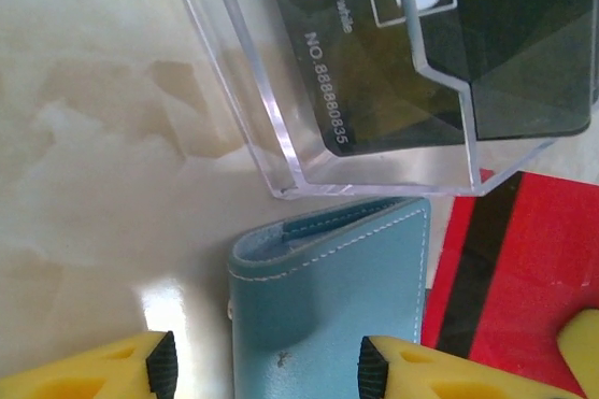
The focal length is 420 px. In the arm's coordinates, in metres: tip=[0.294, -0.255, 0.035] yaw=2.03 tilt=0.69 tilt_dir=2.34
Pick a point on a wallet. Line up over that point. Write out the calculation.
Wallet: pixel (330, 278)
Where the gripper would land: (264, 351)
Error right in the picture ≈ 0.018 m
Error up in the picture ≈ 0.013 m
Picture right, in the arm's axes = (cos(yaw), sin(yaw)) = (cos(2.03), sin(2.03)) = (-0.443, 0.896)
Picture up, in the arm's axes = (-sin(yaw), cos(yaw)) = (-0.896, -0.443)
Move = error right × picture right + error up × picture up = 0.018 × (-0.443, 0.896) + 0.013 × (-0.896, -0.443) = (-0.020, 0.010) m
Goal = tip + move = (0.294, -0.255) + (-0.020, 0.010) = (0.274, -0.245) m
Distance to move = √((-0.020)² + 0.010²) = 0.022 m
Lined up before moving (within 0.02 m)? 0.022 ≥ 0.02, so no
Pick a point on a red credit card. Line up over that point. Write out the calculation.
Red credit card: pixel (528, 258)
Where the gripper would land: (264, 351)
Error right in the picture ≈ 0.082 m
Error up in the picture ≈ 0.008 m
Picture right, in the arm's axes = (cos(yaw), sin(yaw)) = (cos(2.03), sin(2.03)) = (-0.443, 0.896)
Picture up, in the arm's axes = (-sin(yaw), cos(yaw)) = (-0.896, -0.443)
Move = error right × picture right + error up × picture up = 0.082 × (-0.443, 0.896) + 0.008 × (-0.896, -0.443) = (-0.043, 0.070) m
Goal = tip + move = (0.294, -0.255) + (-0.043, 0.070) = (0.251, -0.185) m
Distance to move = √((-0.043)² + 0.070²) = 0.082 m
Lined up before moving (within 0.02 m)? 0.082 ≥ 0.02, so no
